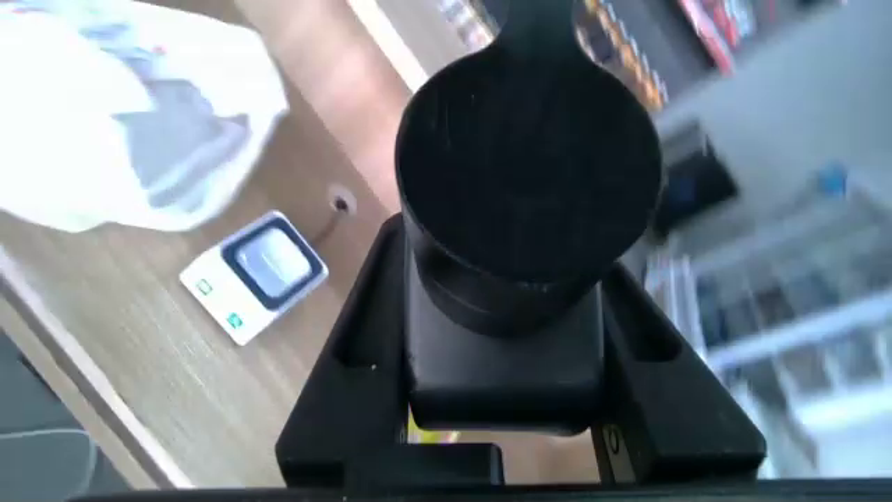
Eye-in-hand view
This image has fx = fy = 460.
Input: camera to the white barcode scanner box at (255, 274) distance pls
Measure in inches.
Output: About 17.9 in.
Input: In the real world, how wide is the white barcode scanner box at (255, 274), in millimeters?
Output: I'd put it at 121 mm.
